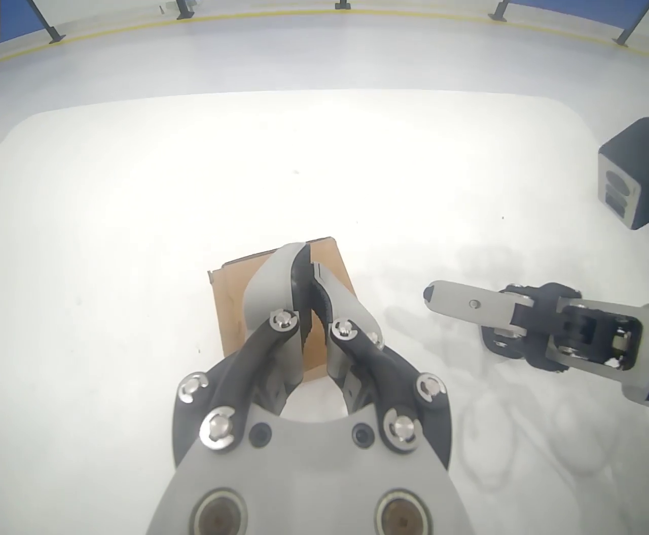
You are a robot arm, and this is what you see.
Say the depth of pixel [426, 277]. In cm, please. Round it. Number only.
25

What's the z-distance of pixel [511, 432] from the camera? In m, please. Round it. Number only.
0.19

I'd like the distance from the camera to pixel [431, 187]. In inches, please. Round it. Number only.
12

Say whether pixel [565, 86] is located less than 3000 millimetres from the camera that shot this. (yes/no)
Yes

